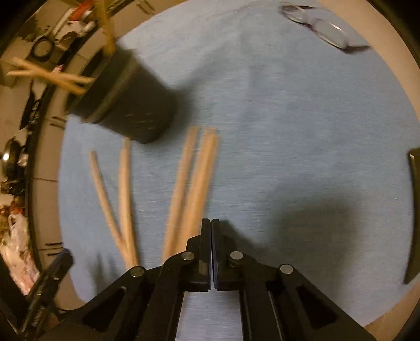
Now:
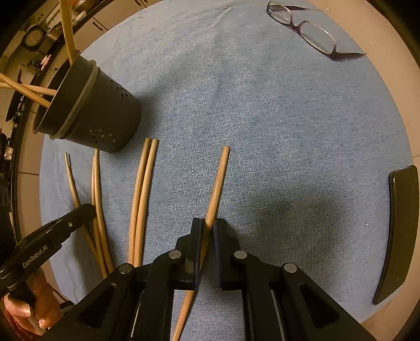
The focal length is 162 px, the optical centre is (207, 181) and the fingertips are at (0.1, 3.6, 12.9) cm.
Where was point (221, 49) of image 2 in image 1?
[249, 45]
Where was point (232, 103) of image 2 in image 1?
[266, 91]
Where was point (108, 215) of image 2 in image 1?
[142, 207]
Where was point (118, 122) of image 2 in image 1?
[157, 110]
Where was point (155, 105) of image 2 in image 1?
[191, 95]
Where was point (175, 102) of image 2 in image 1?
[211, 93]
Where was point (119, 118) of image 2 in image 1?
[158, 106]
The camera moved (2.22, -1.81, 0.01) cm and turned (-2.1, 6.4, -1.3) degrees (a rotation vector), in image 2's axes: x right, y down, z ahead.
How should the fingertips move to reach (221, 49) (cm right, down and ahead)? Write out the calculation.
Same point in image 1: (249, 45)
Lens distortion: too large to triangulate
Depth by eye ≈ 13.8 cm
Right of the camera ≈ 1.6 cm
Down from the camera ≈ -15.0 cm
Offset = (right, down, depth) − fingertips = (1.6, -15.0, 13.8) − (0.1, 3.6, 12.9) = (1.5, -18.6, 0.9) cm
Would the fingertips close on that exact spot? no
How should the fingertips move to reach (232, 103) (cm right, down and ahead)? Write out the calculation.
Same point in image 1: (266, 91)
Lens distortion: too large to triangulate
Depth by eye ≈ 13.0 cm
Right of the camera ≈ 2.3 cm
Down from the camera ≈ -6.9 cm
Offset = (right, down, depth) − fingertips = (2.3, -6.9, 13.0) − (0.1, 3.6, 12.9) = (2.2, -10.5, 0.1) cm
Would the fingertips close on that exact spot? no
